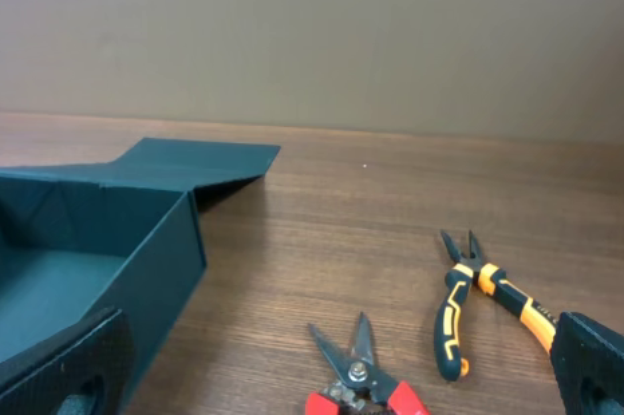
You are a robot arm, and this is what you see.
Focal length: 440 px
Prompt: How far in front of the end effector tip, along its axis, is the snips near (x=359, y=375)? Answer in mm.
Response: Roughly 127mm ahead of the tips.

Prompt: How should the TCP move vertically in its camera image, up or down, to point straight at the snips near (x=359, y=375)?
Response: In the picture, down.

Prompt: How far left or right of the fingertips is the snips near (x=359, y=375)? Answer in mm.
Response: Probably 9mm right.

